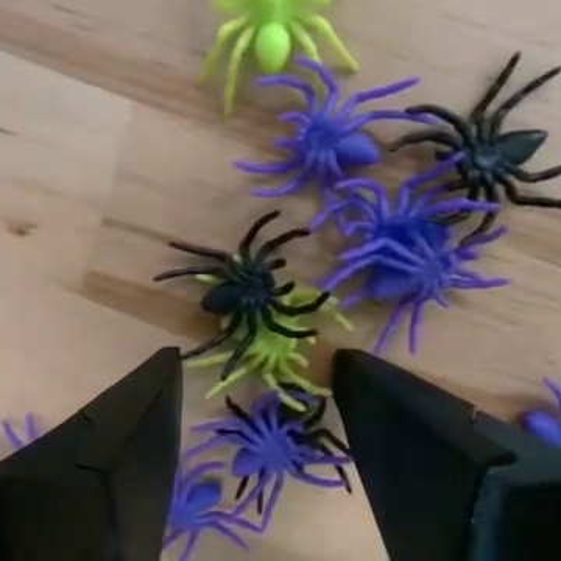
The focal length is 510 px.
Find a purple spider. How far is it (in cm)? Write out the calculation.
Location: (331, 147)
Edge pixels: (300, 79), (353, 168)
Size in the image = √((353 - 300)² + (168 - 79)²) = 104 px
Actual size ≈ 1.9 cm
Distance from the camera = focal length · actual size / size in the image = 510 · 1.9 / 104 = 9.3 cm
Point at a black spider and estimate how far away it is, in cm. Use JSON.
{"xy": [497, 153], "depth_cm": 9.1}
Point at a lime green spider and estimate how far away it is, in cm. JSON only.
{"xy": [268, 22], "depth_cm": 9.0}
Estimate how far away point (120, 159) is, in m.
0.10
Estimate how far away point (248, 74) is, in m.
0.09
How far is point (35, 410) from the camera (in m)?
0.12
